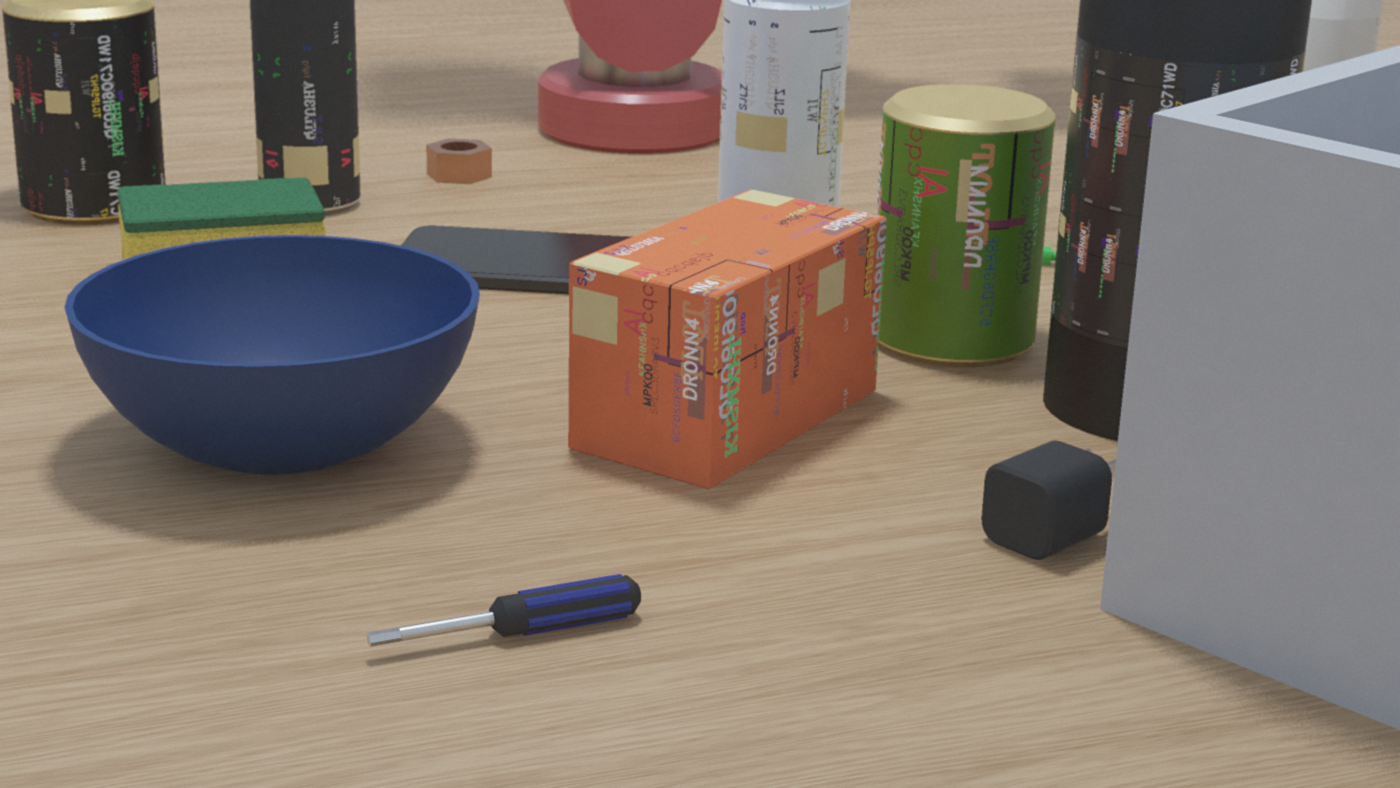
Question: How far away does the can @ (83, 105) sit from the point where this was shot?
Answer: 106.3 centimeters

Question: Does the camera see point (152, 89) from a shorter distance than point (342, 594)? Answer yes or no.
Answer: no

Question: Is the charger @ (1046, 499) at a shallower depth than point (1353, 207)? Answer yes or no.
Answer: no

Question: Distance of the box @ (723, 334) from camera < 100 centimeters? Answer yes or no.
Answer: yes

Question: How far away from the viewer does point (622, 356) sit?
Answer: 80.5 centimeters

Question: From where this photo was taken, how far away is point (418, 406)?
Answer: 79.3 centimeters

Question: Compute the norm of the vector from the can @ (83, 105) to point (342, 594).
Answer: 45.0 centimeters

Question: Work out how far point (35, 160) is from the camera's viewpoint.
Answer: 107.7 centimeters

